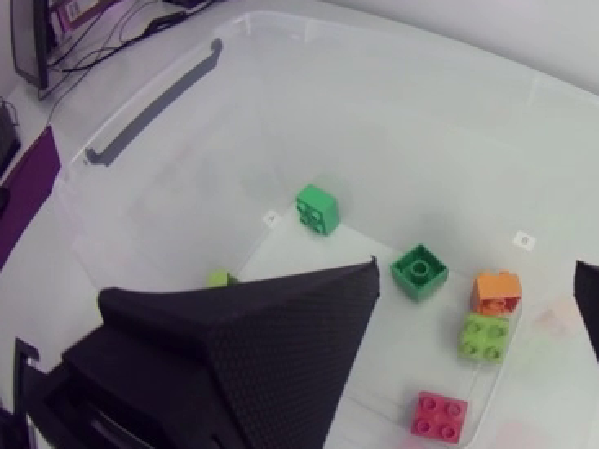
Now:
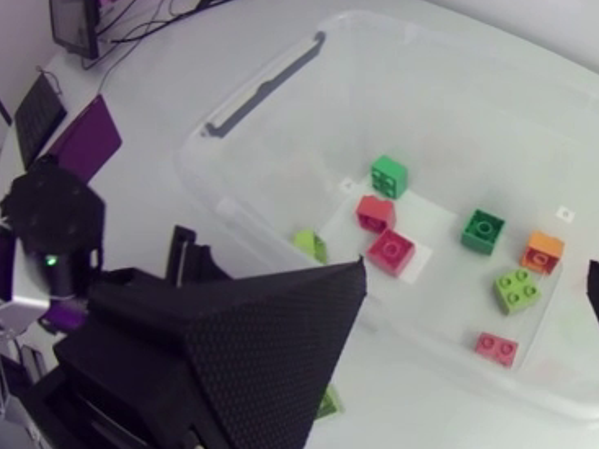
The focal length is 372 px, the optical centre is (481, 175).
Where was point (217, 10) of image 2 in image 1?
[163, 34]
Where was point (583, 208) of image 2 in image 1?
[542, 235]
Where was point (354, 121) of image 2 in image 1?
[270, 144]
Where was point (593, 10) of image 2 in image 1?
[550, 8]
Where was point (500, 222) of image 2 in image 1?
[437, 261]
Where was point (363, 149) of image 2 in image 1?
[283, 177]
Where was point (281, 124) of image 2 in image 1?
[177, 150]
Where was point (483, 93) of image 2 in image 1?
[402, 96]
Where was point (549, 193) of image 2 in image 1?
[497, 219]
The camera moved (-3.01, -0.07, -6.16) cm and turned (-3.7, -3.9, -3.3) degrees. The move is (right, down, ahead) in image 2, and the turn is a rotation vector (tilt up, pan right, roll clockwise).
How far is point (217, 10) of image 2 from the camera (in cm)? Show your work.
In image 1: (163, 34)
Lens distortion: too large to triangulate
Depth by eye ≈ 60.0 cm
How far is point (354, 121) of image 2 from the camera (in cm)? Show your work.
In image 1: (270, 144)
Lens distortion: too large to triangulate
Depth by eye ≈ 33.6 cm
